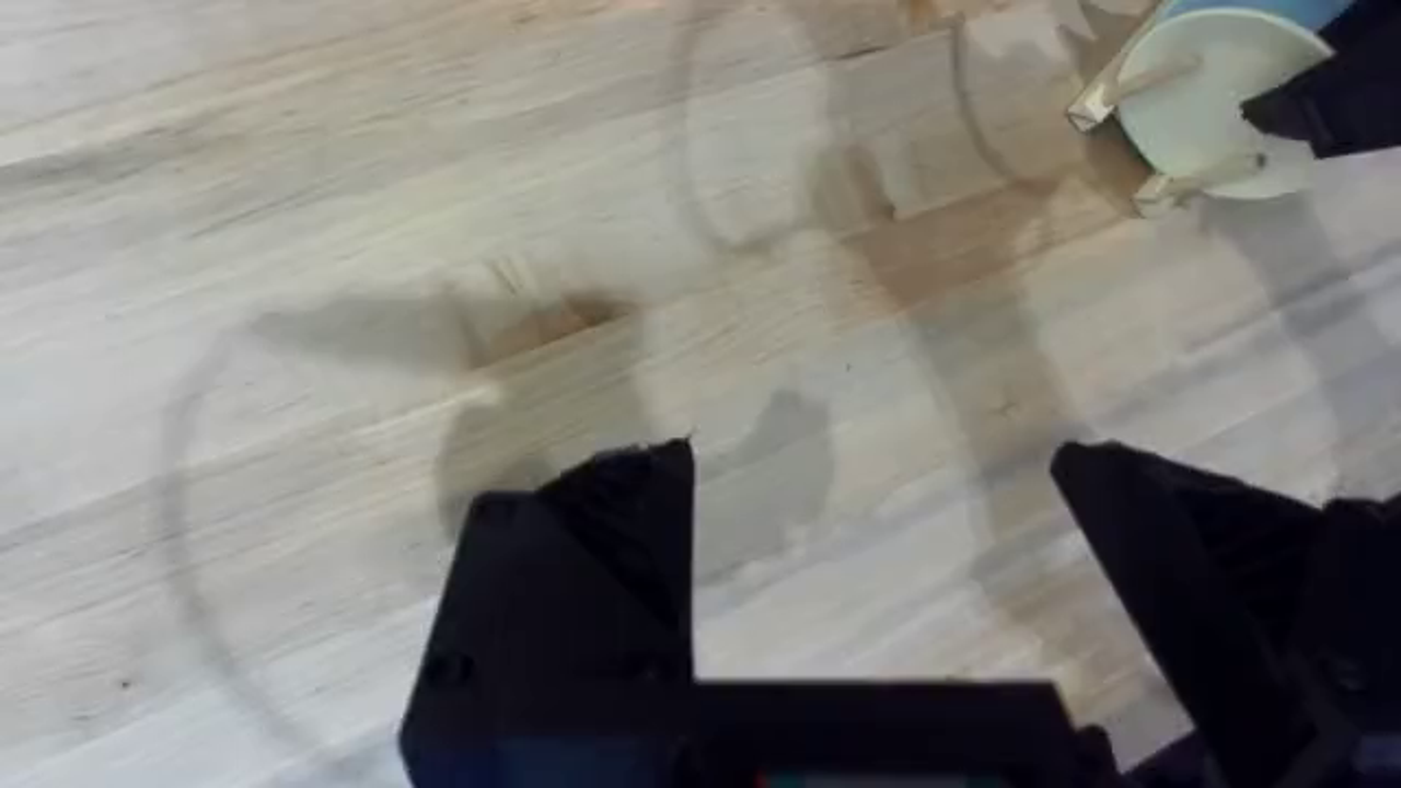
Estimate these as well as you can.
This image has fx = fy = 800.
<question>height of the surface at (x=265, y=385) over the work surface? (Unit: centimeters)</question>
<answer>0.0 centimeters</answer>
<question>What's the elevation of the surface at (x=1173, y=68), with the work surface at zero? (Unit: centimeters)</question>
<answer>5.4 centimeters</answer>
